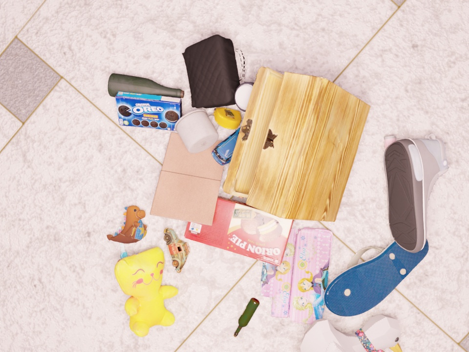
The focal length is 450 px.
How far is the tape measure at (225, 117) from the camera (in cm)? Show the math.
Edge pixels: (214, 118), (241, 118)
Physical size ≈ 6.3 cm
Size in pixels = 241 - 214 = 27 px
Depth = focal length × physical size / size in pixels = 450 × 6.3 / 27 = 105.0 cm
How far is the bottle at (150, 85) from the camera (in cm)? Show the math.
Edge pixels: (107, 89), (183, 91)
Physical size ≈ 17.8 cm
Size in pixels = √((183 - 107)² + (91 - 89)²) = 76 px
Depth = focal length × physical size / size in pixels = 450 × 17.8 / 76 = 105.4 cm
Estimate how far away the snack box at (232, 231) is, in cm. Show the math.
Edge pixels: (187, 223), (284, 252)
Physical size ≈ 23.9 cm
Size in pixels = √((284 - 187)² + (252 - 223)²) = 101 px
Depth = focal length × physical size / size in pixels = 450 × 23.9 / 101 = 106.5 cm
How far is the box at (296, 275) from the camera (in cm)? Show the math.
Edge pixels: (300, 228), (300, 322)
Physical size ≈ 22.7 cm
Size in pixels = 322 - 228 = 94 px
Depth = focal length × physical size / size in pixels = 450 × 22.7 / 94 = 108.7 cm
